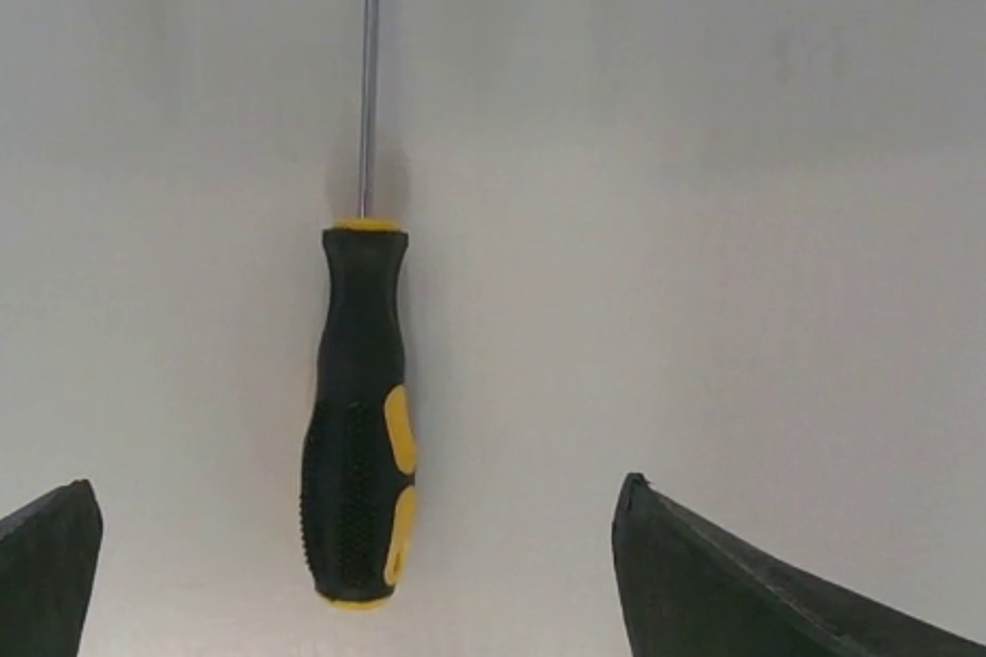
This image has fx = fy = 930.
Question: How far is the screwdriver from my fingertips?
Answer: 0.05 m.

